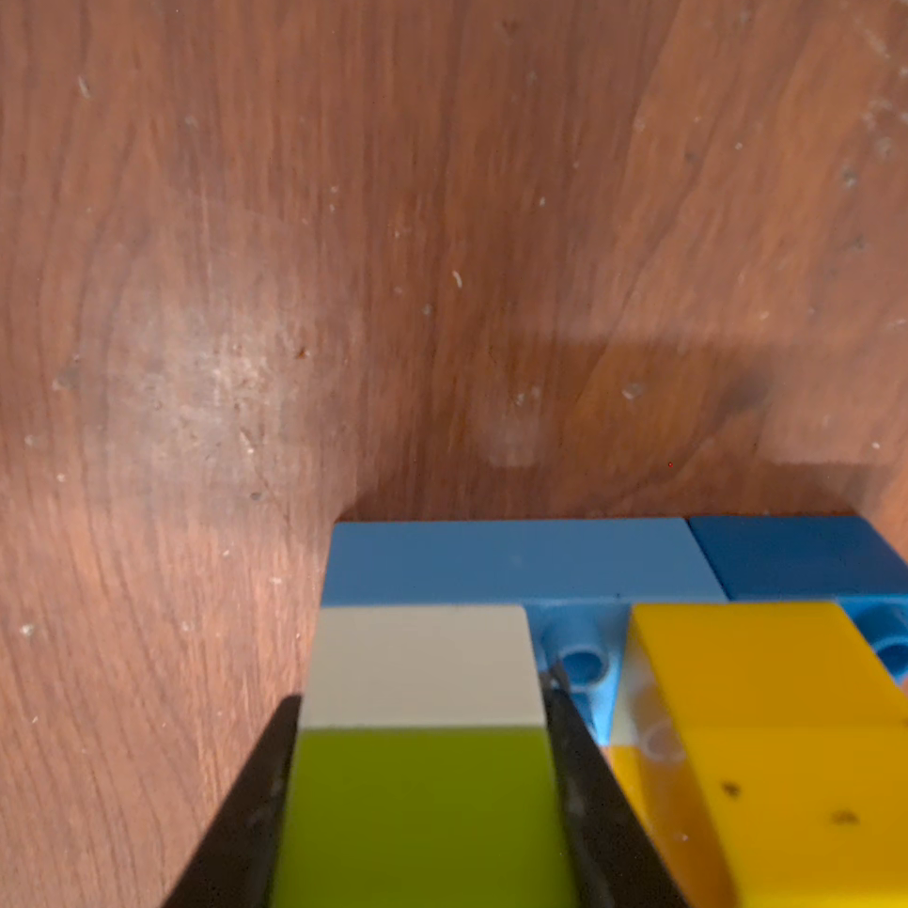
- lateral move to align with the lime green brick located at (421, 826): Left 0.3 cm.
